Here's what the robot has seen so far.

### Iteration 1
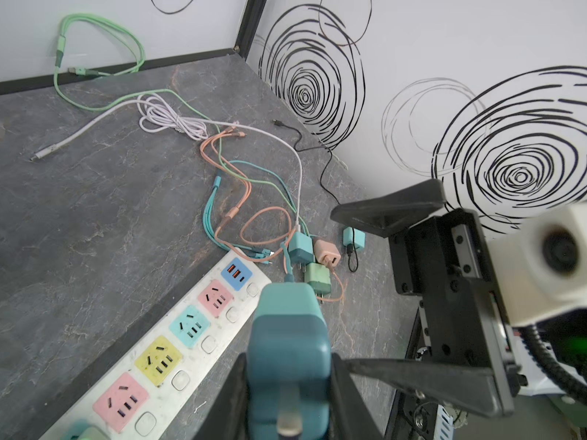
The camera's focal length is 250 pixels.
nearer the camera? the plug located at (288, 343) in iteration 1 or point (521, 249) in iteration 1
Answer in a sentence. Of the plug located at (288, 343) in iteration 1 and point (521, 249) in iteration 1, the shallower in depth is the plug located at (288, 343) in iteration 1.
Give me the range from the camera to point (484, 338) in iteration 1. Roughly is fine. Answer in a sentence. The range from the camera to point (484, 338) in iteration 1 is 14 cm.

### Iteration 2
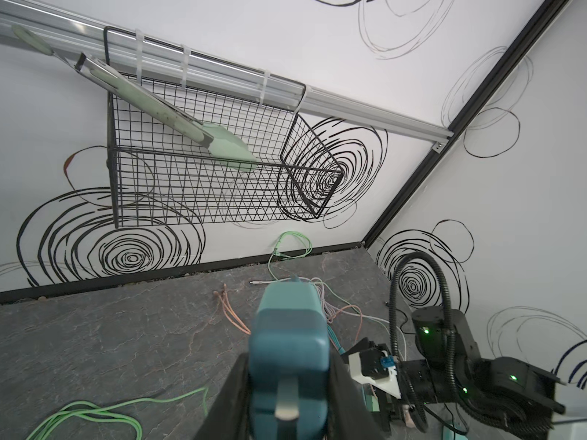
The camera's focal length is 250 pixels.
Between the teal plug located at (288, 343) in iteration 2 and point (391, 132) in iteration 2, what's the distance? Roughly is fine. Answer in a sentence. The teal plug located at (288, 343) in iteration 2 and point (391, 132) in iteration 2 are 65 cm apart.
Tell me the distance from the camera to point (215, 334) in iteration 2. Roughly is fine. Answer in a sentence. Seen from the camera, point (215, 334) in iteration 2 lies at a depth of 50 cm.

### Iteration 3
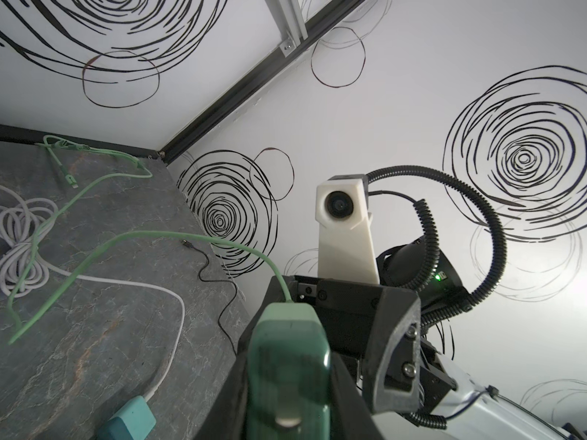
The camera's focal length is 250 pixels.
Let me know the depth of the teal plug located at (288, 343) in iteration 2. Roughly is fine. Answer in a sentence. The teal plug located at (288, 343) in iteration 2 appears at a camera distance of 8 cm.

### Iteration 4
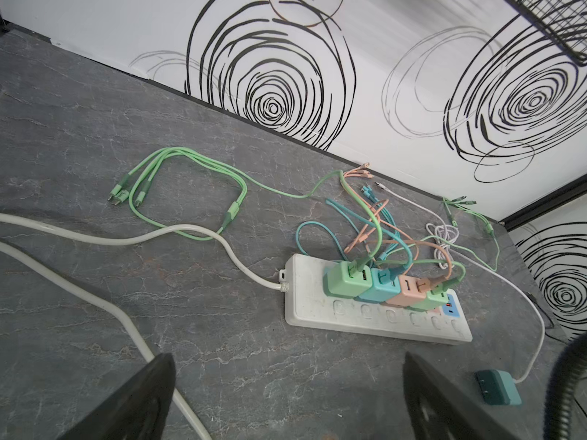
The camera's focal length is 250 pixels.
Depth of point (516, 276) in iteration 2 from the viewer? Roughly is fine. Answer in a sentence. Point (516, 276) in iteration 2 lies at roughly 61 cm from the camera.
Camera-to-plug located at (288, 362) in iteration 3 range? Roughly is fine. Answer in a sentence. From the lens, the plug located at (288, 362) in iteration 3 is about 8 cm away.

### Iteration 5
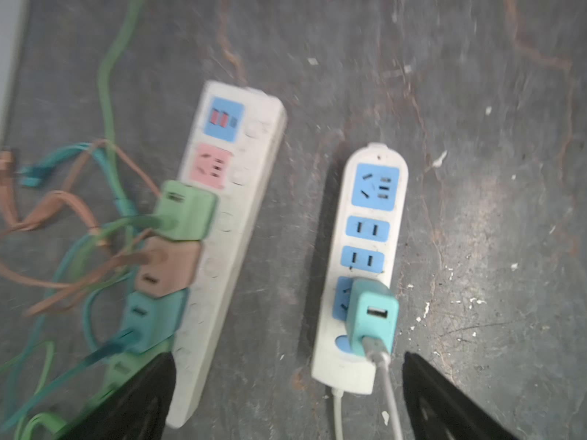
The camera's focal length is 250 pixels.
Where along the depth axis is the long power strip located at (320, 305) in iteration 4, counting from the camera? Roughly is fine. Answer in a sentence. The distance between the camera and the long power strip located at (320, 305) in iteration 4 comes out to 29 cm.
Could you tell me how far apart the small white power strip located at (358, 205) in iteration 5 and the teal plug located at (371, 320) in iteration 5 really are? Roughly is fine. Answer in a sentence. The distance separating the small white power strip located at (358, 205) in iteration 5 and the teal plug located at (371, 320) in iteration 5 is roughly 9 cm.

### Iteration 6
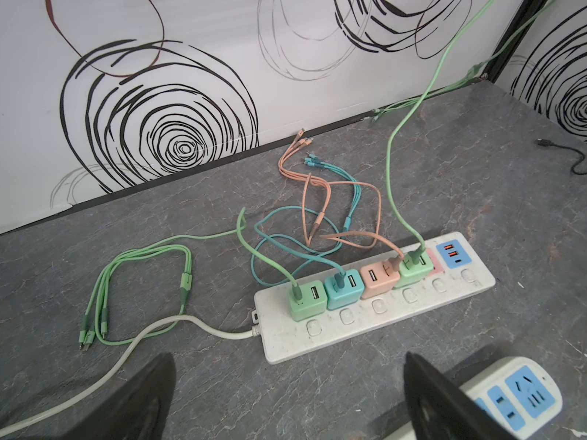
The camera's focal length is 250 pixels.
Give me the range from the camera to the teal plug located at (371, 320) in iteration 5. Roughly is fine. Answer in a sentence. The z-distance from the camera to the teal plug located at (371, 320) in iteration 5 is 16 cm.
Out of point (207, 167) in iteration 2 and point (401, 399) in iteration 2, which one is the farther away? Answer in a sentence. Checking point (207, 167) in iteration 2 against point (401, 399) in iteration 2, the farther from the camera turns out to be point (207, 167) in iteration 2.
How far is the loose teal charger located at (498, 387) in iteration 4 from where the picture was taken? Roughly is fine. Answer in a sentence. The distance between the lens and the loose teal charger located at (498, 387) in iteration 4 is 36 cm.
